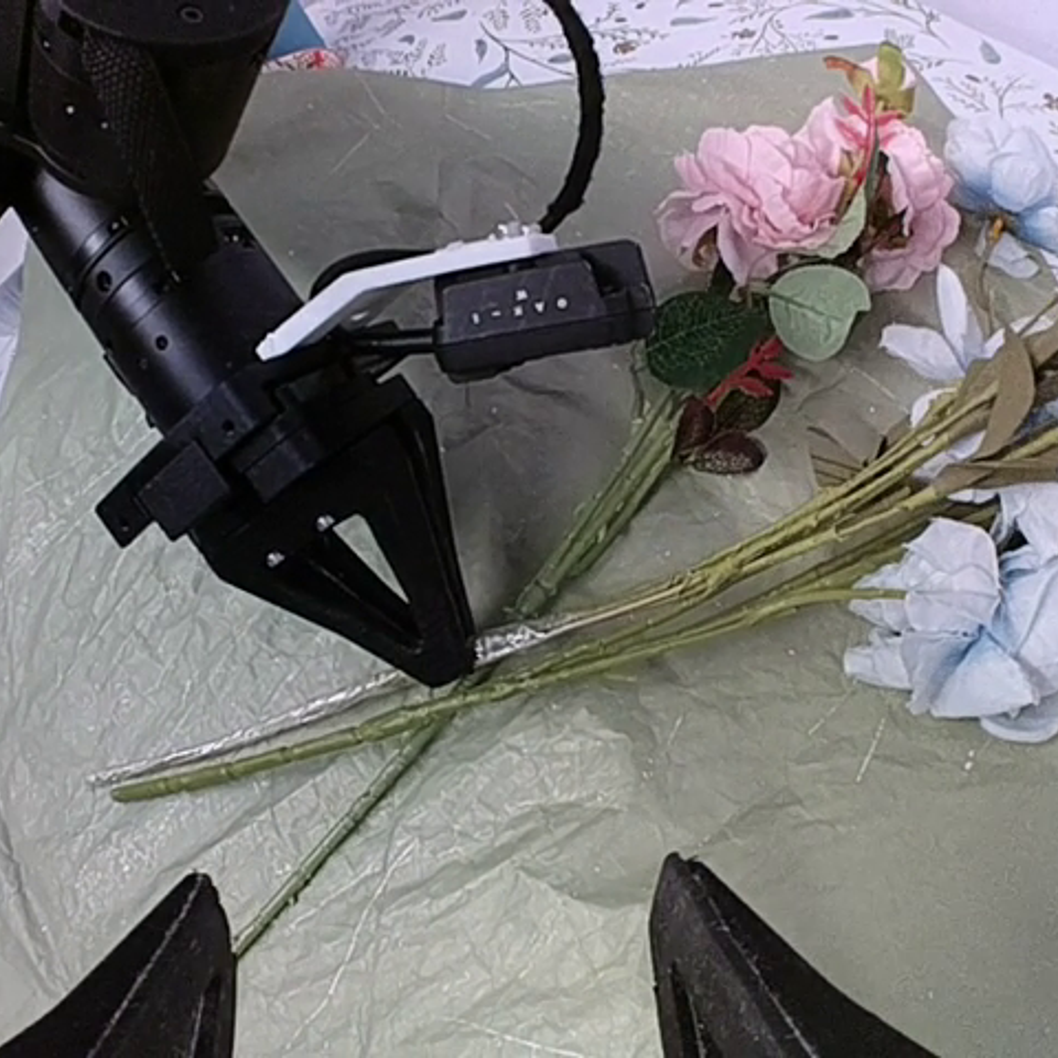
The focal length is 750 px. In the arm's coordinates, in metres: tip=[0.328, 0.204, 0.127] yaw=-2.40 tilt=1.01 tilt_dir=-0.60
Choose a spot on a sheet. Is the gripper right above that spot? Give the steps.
Sheet: at (946, 869)
Where the gripper would land: (577, 911)
Error right in the image ≈ 0.097 m
Error up in the image ≈ -0.006 m (measured in the arm's xy plane; from this camera angle, the point appears above the landing spot)
Image right, in the arm's axes = (cos(yaw), sin(yaw)) = (cos(-2.40), sin(-2.40)) = (-0.737, -0.675)
Image up, in the arm's axes = (-sin(yaw), cos(yaw)) = (0.675, -0.737)
Move = error right × image right + error up × image up = 0.097 × (-0.737, -0.675) + (-0.006) × (0.675, -0.737) = (-0.076, -0.061) m
New position = tip + move = (0.328, 0.204) + (-0.076, -0.061) = (0.252, 0.143) m
Distance to move = √((-0.076)² + (-0.061)²) = 0.097 m
Lined up (within 0.02 m)? 0.097 ≥ 0.02, so no
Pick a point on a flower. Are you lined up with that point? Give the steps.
Flower: at (761, 197)
Where the gripper would land: (577, 911)
Error right in the image ≈ 0.093 m
Error up in the image ≈ 0.197 m
Image right, in the arm's axes = (cos(yaw), sin(yaw)) = (cos(-2.40), sin(-2.40)) = (-0.737, -0.675)
Image up, in the arm's axes = (-sin(yaw), cos(yaw)) = (0.675, -0.737)
Move = error right × image right + error up × image up = 0.093 × (-0.737, -0.675) + 0.197 × (0.675, -0.737) = (0.064, -0.208) m
New position = tip + move = (0.328, 0.204) + (0.064, -0.208) = (0.392, -0.004) m
Distance to move = √(0.064² + (-0.208)²) = 0.218 m
Lined up (within 0.02 m)? 0.218 ≥ 0.02, so no
